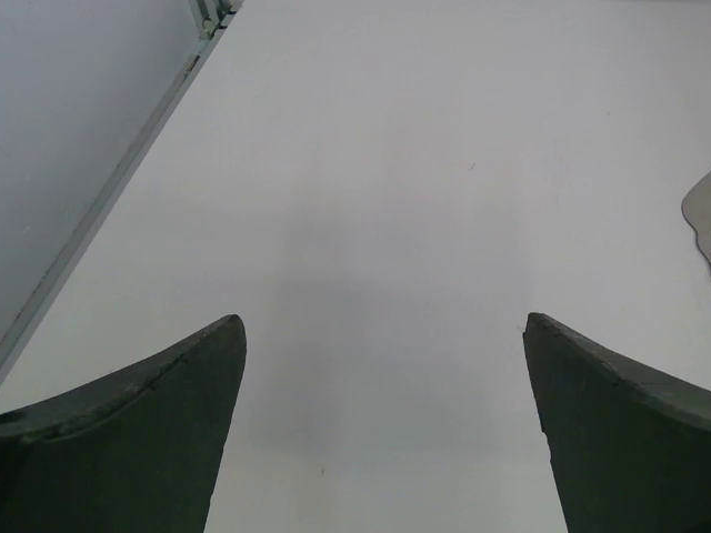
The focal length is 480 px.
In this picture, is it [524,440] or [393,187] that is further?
[393,187]

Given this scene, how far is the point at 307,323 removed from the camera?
26.9 centimetres

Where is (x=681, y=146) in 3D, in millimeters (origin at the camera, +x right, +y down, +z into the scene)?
(235, -87, 326)

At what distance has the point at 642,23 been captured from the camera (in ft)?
1.377

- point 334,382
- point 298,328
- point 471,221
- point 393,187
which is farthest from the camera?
point 393,187

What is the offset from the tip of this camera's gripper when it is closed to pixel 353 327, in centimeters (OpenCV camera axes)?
(-1.0, 1.5, 11.6)

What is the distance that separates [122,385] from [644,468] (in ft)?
0.314

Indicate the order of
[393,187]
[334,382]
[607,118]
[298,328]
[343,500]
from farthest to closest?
[607,118] → [393,187] → [298,328] → [334,382] → [343,500]

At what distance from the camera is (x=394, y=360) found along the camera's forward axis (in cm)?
25.1

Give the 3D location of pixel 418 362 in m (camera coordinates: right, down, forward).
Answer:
(0.033, 0.050, 0.249)

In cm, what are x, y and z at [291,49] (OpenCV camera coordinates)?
(-5.7, -19.7, 43.8)

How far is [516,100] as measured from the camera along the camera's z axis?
369mm

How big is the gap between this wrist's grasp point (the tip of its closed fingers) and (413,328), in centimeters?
11.5

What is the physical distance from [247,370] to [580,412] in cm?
18.7

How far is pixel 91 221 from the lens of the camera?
37.7cm

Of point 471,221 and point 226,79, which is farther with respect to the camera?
point 226,79

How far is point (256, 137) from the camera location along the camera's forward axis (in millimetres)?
369

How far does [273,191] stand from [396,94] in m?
0.135

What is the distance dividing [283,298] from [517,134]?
20.9cm

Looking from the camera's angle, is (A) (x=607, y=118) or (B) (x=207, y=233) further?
(A) (x=607, y=118)

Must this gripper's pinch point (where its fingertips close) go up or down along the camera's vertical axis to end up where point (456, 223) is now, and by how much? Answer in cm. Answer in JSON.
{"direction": "up", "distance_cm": 4.6}

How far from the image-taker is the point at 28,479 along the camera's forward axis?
0.064 m

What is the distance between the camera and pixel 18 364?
0.271 meters

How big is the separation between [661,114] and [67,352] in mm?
431

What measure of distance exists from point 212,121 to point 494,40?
0.842 feet

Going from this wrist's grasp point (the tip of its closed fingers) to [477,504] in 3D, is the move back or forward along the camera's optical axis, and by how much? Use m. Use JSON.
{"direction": "forward", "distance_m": 0.058}

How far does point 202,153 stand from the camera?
0.362m
